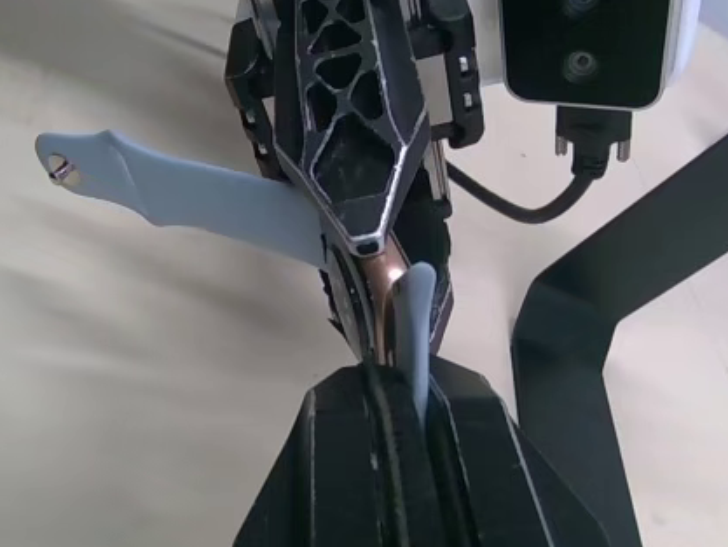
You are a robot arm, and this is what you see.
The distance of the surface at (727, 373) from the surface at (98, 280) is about thirteen inches.
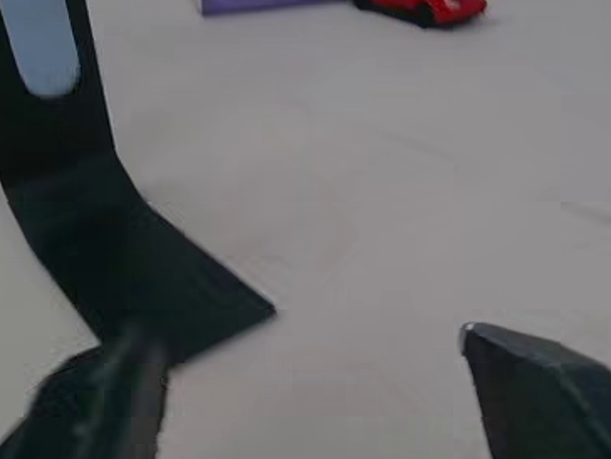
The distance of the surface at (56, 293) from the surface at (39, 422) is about seven inches.
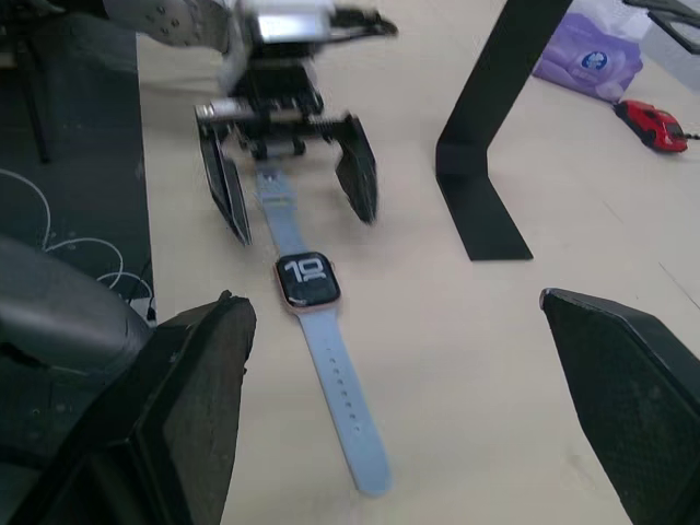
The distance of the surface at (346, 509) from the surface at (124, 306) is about thirteen inches.
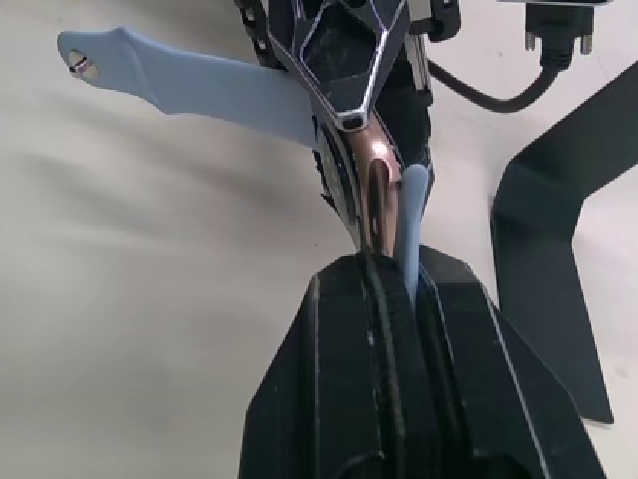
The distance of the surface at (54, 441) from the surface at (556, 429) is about five inches.
